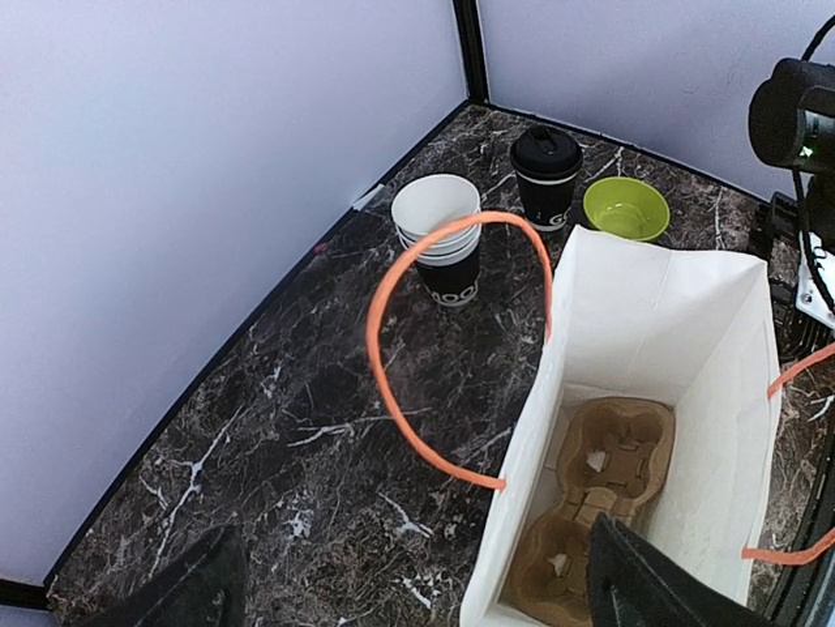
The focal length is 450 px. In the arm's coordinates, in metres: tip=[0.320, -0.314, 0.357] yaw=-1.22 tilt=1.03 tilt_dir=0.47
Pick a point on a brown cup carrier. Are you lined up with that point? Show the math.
Brown cup carrier: at (600, 497)
Going straight down, the gripper lands at: (489, 575)
Error right in the picture ≈ 0.103 m
Error up in the picture ≈ 0.056 m
Picture right, in the arm's axes = (cos(yaw), sin(yaw)) = (cos(-1.22), sin(-1.22)) = (0.344, -0.939)
Picture up, in the arm's axes = (-sin(yaw), cos(yaw)) = (0.939, 0.344)
Move = error right × picture right + error up × picture up = 0.103 × (0.344, -0.939) + 0.056 × (0.939, 0.344) = (0.088, -0.077) m
Target = tip + move = (0.320, -0.314) + (0.088, -0.077) = (0.408, -0.391) m
Distance to move = √(0.088² + (-0.077)²) = 0.117 m
Lined up (within 0.02 m)? 0.117 ≥ 0.02, so no
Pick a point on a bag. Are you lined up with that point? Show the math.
Bag: at (652, 327)
Going straight down, the gripper lands at: (489, 575)
Error right in the picture ≈ 0.130 m
Error up in the picture ≈ 0.134 m
Picture right, in the arm's axes = (cos(yaw), sin(yaw)) = (cos(-1.22), sin(-1.22)) = (0.344, -0.939)
Picture up, in the arm's axes = (-sin(yaw), cos(yaw)) = (0.939, 0.344)
Move = error right × picture right + error up × picture up = 0.130 × (0.344, -0.939) + 0.134 × (0.939, 0.344) = (0.171, -0.076) m
Target = tip + move = (0.320, -0.314) + (0.171, -0.076) = (0.491, -0.390) m
Distance to move = √(0.171² + (-0.076)²) = 0.187 m
Lined up (within 0.02 m)? 0.187 ≥ 0.02, so no
